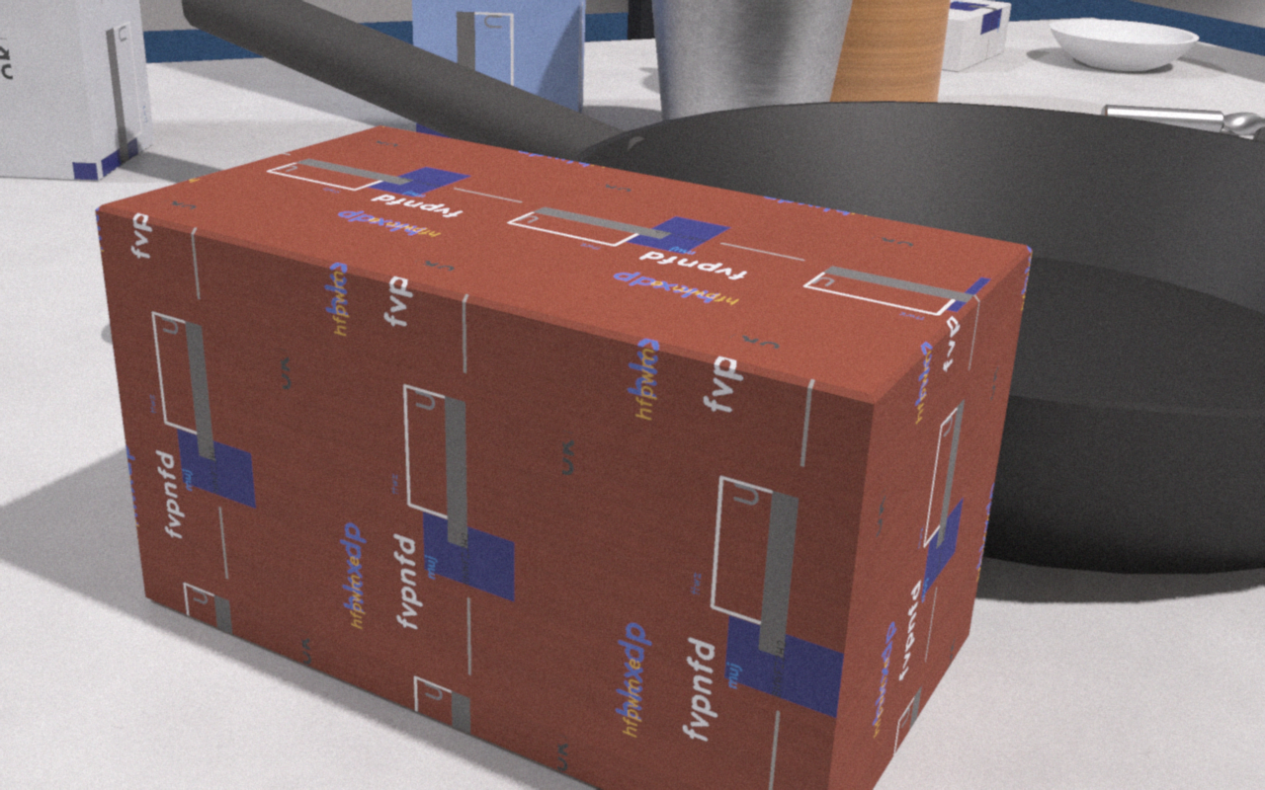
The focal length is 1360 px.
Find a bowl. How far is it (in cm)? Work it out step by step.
Position in the image: (1122, 51)
Edge pixels: (1056, 41), (1186, 50)
Size in the image = √((1186 - 1056)² + (50 - 41)²) = 130 px
Physical size ≈ 6.8 cm
Depth = focal length · physical size / size in the image = 1360 · 6.8 / 130 = 71.1 cm
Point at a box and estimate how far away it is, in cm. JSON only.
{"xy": [568, 448], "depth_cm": 18.2}
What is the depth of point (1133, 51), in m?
0.73
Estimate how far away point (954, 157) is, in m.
0.44
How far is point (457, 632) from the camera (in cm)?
20.5
